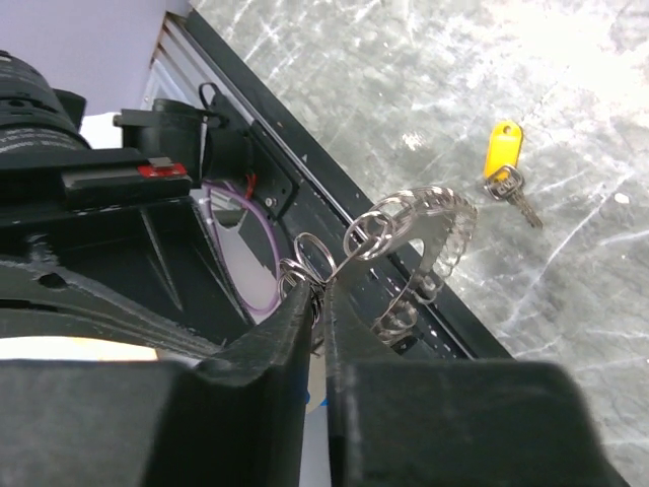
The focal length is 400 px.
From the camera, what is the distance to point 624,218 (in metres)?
0.26

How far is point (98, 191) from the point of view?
15.1cm

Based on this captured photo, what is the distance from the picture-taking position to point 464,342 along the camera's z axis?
336 mm

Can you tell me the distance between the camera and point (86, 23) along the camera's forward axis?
55.6 centimetres

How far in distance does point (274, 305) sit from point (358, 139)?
0.733ft

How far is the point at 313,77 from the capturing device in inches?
16.85

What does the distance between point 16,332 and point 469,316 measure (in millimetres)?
299

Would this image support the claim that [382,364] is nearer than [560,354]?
Yes

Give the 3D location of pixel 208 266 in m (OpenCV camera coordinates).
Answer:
(-0.055, 0.011, 0.176)

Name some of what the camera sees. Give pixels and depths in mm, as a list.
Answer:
- yellow-tagged key [504,154]: 301 mm

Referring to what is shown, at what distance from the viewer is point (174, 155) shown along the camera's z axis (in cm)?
39.2

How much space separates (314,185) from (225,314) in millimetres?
291

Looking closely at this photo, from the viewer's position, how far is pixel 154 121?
1.244 ft

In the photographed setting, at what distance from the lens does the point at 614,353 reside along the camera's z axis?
10.47 inches

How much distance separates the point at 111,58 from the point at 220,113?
23.5 cm

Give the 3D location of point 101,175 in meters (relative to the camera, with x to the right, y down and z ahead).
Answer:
(-0.091, -0.026, 0.156)

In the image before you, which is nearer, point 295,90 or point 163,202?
point 163,202

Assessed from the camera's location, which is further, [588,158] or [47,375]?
[588,158]
